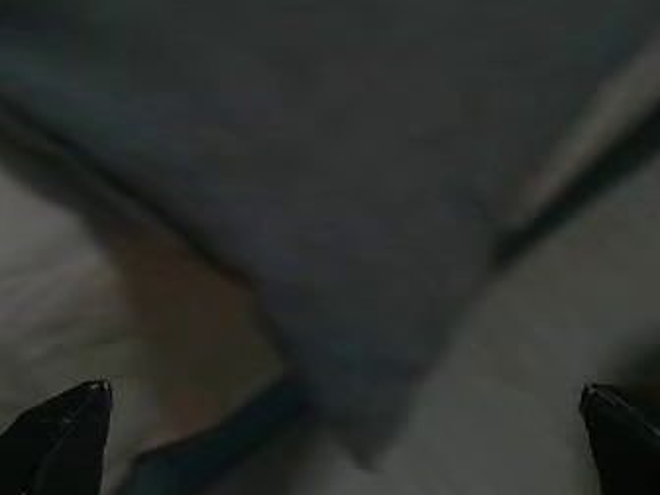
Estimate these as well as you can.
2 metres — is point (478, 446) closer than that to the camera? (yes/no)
yes
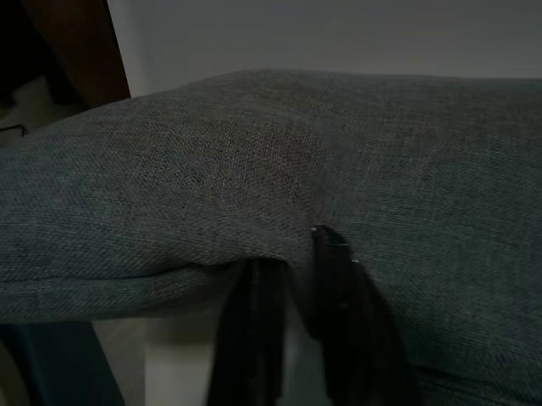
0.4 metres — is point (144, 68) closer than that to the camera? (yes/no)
yes
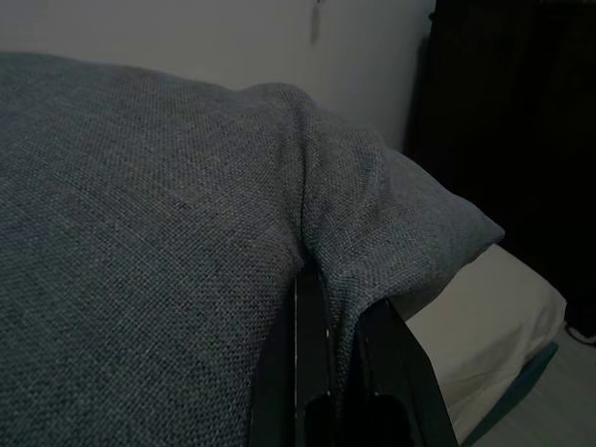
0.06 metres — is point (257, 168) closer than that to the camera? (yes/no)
no
